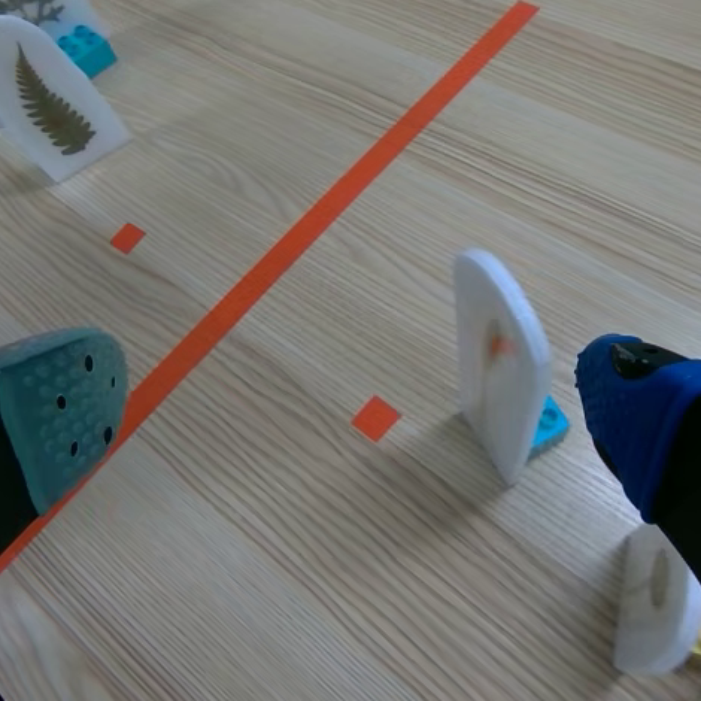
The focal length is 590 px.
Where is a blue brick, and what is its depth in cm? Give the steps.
Pixel: (85, 48)
Endpoints: (71, 31), (107, 67)
Size in pixels = √((107 - 71)² + (67 - 31)²) = 51 px
Physical size ≈ 4.0 cm
Depth = focal length · physical size / size in pixels = 590 · 4.0 / 51 = 46.3 cm
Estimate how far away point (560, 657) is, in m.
0.25
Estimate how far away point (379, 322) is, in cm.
33.2
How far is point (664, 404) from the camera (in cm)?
8.8
